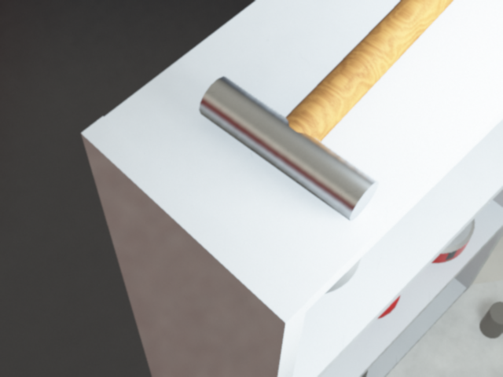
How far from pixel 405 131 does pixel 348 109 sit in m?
0.04

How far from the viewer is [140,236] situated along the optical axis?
559mm

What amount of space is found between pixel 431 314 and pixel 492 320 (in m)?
0.08

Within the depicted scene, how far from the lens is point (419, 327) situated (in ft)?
3.75

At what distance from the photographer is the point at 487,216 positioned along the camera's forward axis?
979 mm

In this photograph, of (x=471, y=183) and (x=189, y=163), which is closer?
(x=189, y=163)

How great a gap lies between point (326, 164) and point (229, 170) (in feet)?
0.20

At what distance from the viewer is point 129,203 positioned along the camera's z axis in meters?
0.53

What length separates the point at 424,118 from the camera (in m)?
0.51

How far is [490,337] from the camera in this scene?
115.1cm

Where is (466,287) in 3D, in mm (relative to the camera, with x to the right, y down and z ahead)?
(297, 136, 1171)

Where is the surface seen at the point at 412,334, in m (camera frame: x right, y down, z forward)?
(0.216, 0.196, 1.138)

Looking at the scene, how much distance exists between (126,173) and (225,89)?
75mm

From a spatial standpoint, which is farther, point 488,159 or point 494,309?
point 494,309

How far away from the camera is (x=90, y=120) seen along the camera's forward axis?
2167 mm

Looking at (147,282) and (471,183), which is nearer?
(147,282)

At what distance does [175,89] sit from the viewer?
52.0 centimetres

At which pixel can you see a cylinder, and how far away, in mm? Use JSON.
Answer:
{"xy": [493, 321], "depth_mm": 1113}
